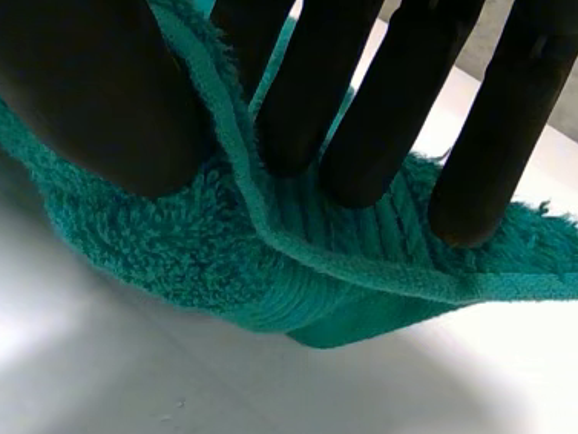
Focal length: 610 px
- Camera distance of pixel (333, 348)? Give it in cm. Answer in a sentence.
- I'd say 19.3 cm.
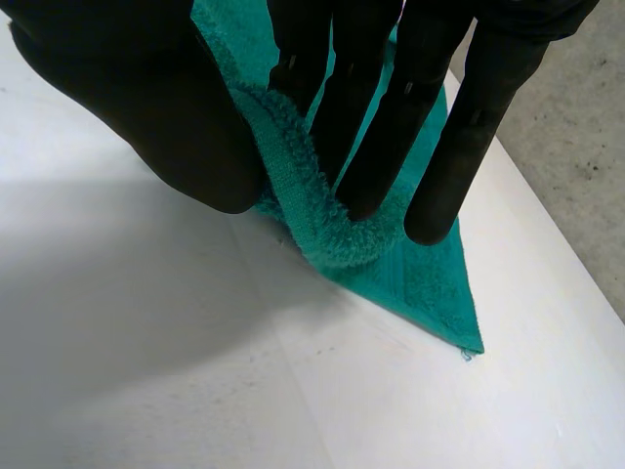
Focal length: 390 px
- Camera distance of pixel (98, 451)? Give it in cm. Answer in a sentence.
- I'd say 10.4 cm.
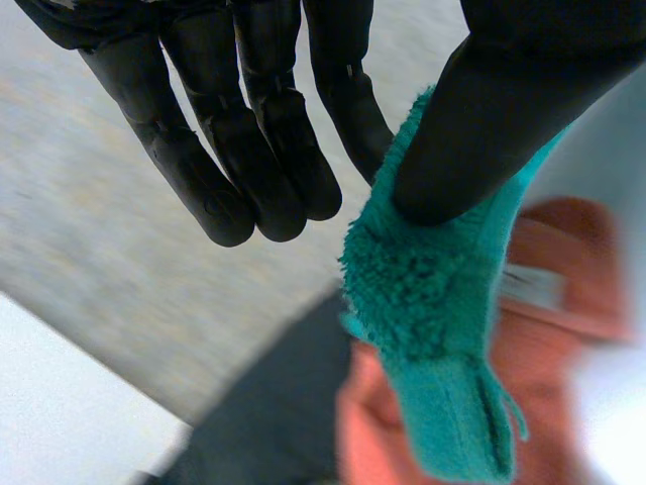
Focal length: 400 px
- Camera distance of pixel (156, 337)? Give it in cm. Answer in a sentence.
- I'd say 61.1 cm.
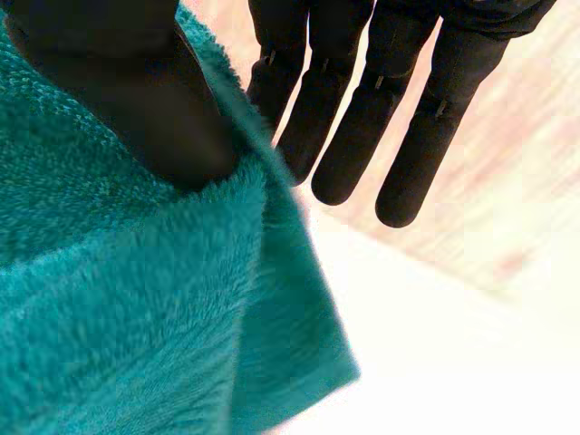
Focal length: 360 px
- Camera distance of pixel (517, 125)? Give it in cm. Answer in a sentence.
- I'd say 43.0 cm.
